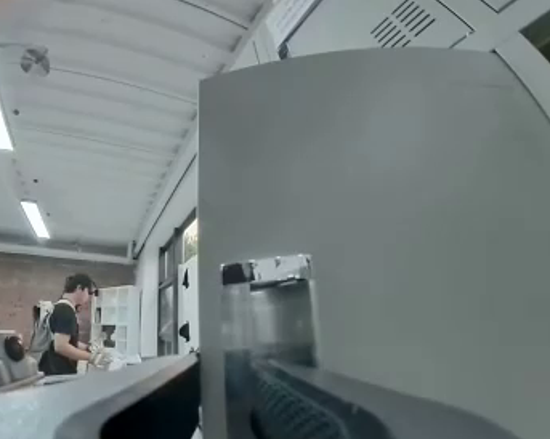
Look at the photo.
Question: I'm trying to figure out how much farther back pixel (194, 24) is than the latch plate seen at (266, 300). Any idea? Round it.
Answer: About 46 inches

Question: I need to know: is pixel (114, 316) over 60 inches from the camera?
Answer: Yep

Question: Please report the distance between the lens and pixel (311, 36). Round it.
Answer: About 14 inches

Question: If I'm looking through this camera, how far away is pixel (29, 364)? Round it.
Answer: About 3 inches

Question: Give the 3D distance separating pixel (101, 287) and the latch plate seen at (266, 300). Round it.
Answer: About 191 inches

Question: Pick the farther one: pixel (101, 287) or pixel (265, 45).
Answer: Pixel (101, 287)

Question: How far is it from pixel (130, 340) over to pixel (114, 316)? Round it.
Answer: About 21 inches

